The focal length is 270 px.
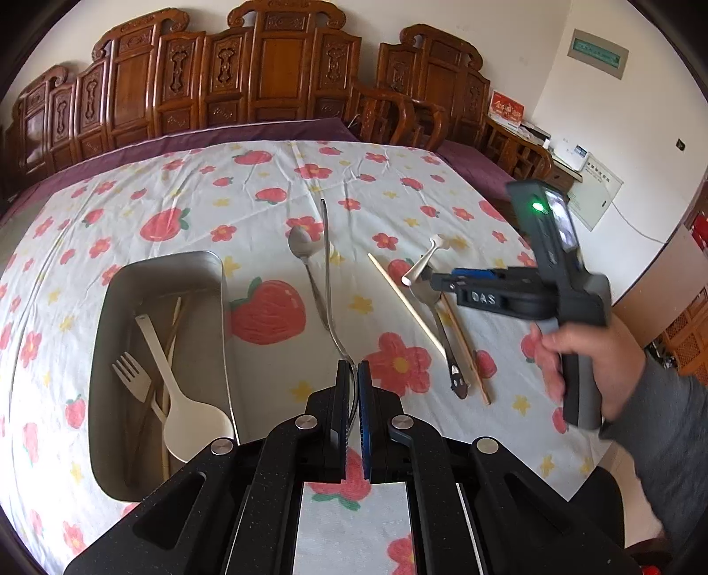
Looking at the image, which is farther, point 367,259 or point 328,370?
point 367,259

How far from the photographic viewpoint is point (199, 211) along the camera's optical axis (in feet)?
1.100

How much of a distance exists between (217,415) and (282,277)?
164mm

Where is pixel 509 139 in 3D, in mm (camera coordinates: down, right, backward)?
(-842, 812, -1057)

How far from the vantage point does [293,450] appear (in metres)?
0.066

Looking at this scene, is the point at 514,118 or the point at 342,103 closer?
the point at 342,103

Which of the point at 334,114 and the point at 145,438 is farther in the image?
the point at 334,114

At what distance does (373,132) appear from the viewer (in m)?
0.837

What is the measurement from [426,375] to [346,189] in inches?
12.81

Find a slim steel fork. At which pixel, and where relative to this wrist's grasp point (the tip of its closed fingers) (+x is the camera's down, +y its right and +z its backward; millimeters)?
(328, 282), offset (-55, -27, -164)

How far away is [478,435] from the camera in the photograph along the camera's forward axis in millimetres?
214

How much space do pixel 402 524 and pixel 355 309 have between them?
0.210 meters

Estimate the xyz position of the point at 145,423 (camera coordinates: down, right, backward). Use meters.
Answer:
(0.103, -0.174, -0.161)

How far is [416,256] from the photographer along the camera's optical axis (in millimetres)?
353

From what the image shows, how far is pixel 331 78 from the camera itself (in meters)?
0.905

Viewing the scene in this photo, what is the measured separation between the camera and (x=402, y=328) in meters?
0.276

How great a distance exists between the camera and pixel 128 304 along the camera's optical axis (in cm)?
20.3

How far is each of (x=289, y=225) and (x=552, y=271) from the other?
0.306 metres
